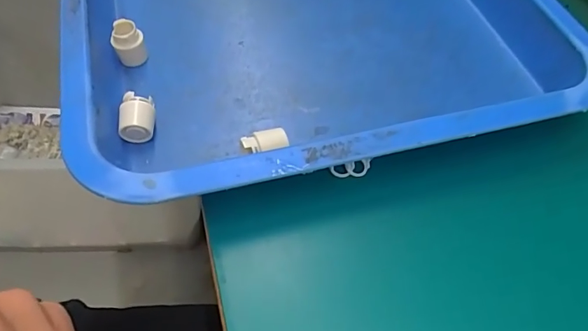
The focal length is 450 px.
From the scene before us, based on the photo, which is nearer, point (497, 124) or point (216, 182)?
point (216, 182)

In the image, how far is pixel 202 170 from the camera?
0.23m

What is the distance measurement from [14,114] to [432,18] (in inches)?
46.87

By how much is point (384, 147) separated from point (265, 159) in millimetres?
65

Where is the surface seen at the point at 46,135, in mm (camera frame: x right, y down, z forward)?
(-585, -71, 1051)

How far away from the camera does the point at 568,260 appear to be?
11.57 inches

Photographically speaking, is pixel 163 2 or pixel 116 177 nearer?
pixel 116 177

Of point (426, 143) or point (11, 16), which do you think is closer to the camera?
point (426, 143)

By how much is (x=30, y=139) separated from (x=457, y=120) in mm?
1050

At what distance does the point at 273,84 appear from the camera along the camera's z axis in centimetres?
31.2

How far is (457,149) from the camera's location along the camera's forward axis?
0.27 m

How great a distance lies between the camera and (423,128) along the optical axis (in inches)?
9.79

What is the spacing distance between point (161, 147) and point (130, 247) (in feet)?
2.62

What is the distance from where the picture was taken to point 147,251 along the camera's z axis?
1005mm

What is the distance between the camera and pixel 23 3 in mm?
1045

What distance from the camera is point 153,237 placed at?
98.0cm

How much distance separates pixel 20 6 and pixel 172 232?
649 millimetres

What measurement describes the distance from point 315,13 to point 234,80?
0.11 metres

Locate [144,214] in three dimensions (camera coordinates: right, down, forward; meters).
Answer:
(-0.306, 0.101, 0.909)

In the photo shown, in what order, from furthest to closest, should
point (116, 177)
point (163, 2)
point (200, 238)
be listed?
1. point (200, 238)
2. point (163, 2)
3. point (116, 177)

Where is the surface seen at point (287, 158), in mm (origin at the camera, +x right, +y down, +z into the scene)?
(-4, -4, 234)

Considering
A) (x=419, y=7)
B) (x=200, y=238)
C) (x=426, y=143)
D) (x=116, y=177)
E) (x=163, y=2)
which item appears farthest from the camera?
(x=200, y=238)

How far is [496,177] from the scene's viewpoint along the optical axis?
11.09 inches
